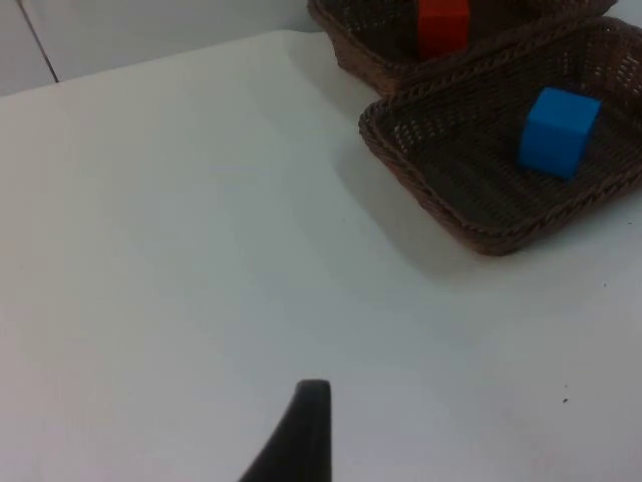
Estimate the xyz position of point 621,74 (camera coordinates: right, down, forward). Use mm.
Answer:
(284, -170, 594)

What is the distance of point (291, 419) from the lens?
0.315ft

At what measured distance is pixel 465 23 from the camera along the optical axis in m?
0.62

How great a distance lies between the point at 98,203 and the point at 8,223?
0.08m

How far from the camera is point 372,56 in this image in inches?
22.58

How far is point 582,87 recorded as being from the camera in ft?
2.02

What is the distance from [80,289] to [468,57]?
400 mm

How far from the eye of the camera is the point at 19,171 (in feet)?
2.04

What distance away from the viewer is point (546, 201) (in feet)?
1.72

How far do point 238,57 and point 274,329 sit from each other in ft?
1.26

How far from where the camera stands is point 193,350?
47.1 cm

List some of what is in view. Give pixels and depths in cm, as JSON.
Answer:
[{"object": "blue cube", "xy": [558, 132], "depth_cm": 51.0}, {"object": "red cube", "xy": [442, 25], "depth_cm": 62.3}]

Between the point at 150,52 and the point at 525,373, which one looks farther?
the point at 150,52

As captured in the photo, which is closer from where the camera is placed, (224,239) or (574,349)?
(574,349)

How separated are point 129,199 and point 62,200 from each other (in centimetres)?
6.5

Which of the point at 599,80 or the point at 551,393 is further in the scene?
the point at 599,80

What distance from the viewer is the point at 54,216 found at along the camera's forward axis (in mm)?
576

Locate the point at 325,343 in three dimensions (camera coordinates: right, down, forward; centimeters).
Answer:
(0.1, 7.0, 46.6)
